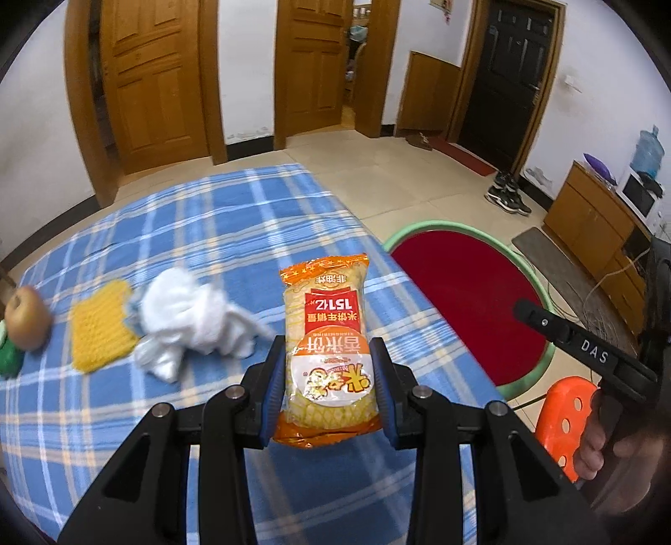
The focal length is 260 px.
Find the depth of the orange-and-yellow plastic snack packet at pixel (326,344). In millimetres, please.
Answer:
around 106 mm
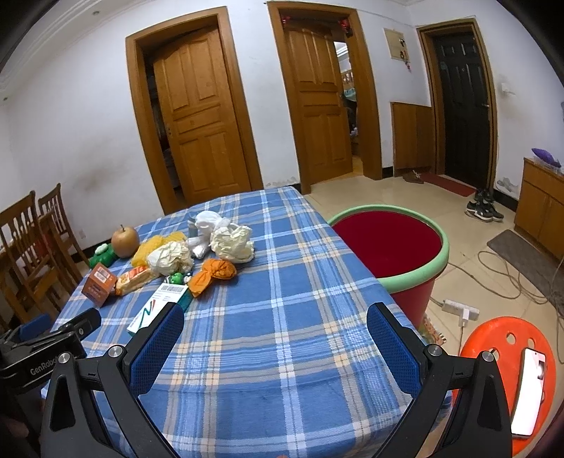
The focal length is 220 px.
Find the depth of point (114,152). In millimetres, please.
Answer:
around 1454 mm
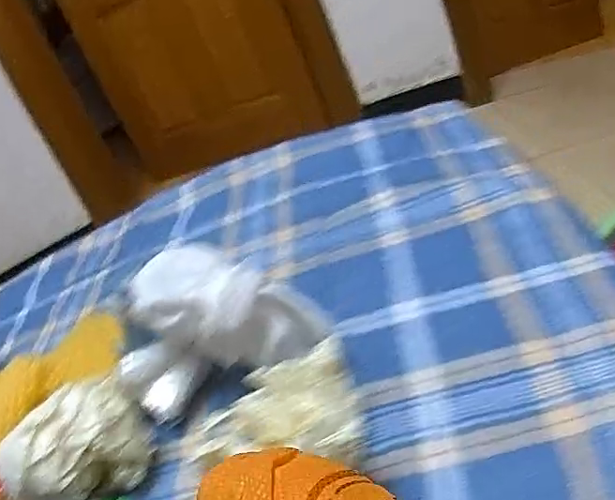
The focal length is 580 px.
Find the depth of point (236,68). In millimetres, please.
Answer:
around 2035 mm
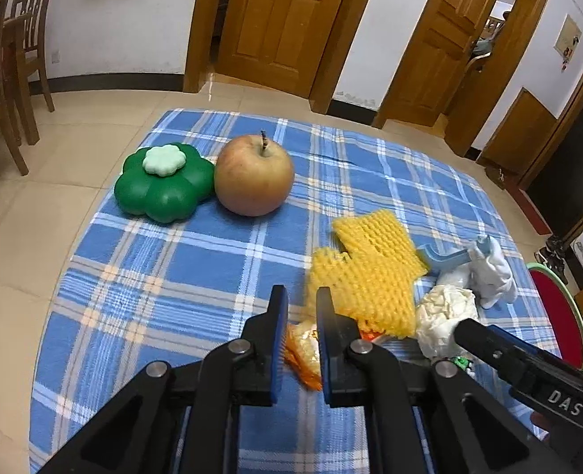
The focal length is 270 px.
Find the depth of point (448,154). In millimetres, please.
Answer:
around 1940 mm
